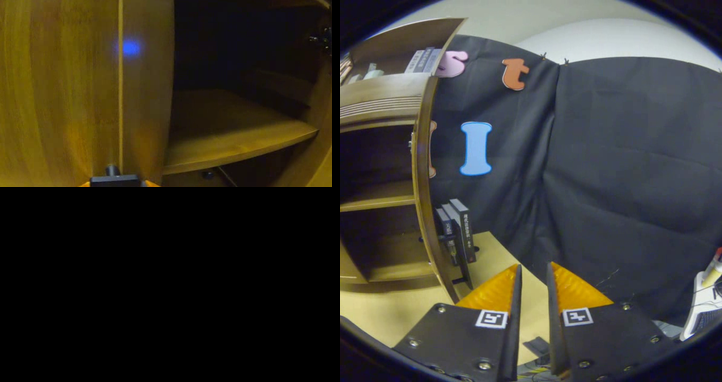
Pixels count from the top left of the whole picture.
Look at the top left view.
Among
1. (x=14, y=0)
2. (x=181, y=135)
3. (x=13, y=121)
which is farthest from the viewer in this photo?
(x=181, y=135)

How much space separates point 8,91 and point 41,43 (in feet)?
0.136

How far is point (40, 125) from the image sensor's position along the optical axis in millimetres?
102

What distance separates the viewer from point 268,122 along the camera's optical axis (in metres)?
0.243

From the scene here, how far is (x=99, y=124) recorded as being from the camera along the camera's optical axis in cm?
11.5

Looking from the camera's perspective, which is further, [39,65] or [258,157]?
[258,157]

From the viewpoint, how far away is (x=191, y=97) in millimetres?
356

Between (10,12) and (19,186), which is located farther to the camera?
(19,186)

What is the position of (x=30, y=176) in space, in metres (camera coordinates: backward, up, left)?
(-0.110, -0.076, 0.101)

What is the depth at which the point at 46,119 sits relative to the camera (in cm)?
10.2

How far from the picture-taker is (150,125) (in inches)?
4.69

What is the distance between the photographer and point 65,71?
99 millimetres

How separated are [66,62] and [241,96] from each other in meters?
0.357

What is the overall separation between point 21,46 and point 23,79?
0.023 meters

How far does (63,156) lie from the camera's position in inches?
4.46

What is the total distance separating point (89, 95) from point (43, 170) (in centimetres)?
7.8

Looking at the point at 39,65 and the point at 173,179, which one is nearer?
the point at 39,65

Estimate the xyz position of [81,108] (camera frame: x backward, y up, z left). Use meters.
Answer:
(-0.108, -0.010, 0.051)

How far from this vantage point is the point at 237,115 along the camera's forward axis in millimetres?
271

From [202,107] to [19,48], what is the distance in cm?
26.3

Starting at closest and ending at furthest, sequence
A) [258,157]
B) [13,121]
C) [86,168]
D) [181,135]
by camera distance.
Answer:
[13,121], [86,168], [181,135], [258,157]

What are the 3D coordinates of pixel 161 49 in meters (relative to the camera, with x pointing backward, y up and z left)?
(-0.108, 0.028, 0.002)

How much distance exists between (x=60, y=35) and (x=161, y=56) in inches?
2.35
